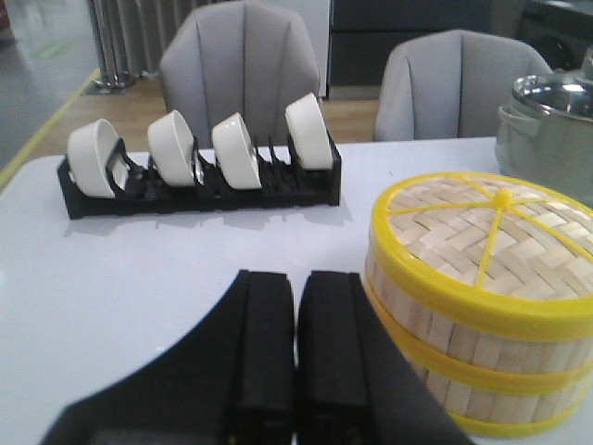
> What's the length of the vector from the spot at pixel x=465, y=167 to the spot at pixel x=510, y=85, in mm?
369 millimetres
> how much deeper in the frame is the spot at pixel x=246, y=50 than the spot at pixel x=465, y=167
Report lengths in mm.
650 millimetres
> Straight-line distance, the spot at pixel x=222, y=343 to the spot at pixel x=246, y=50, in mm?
1512 millimetres
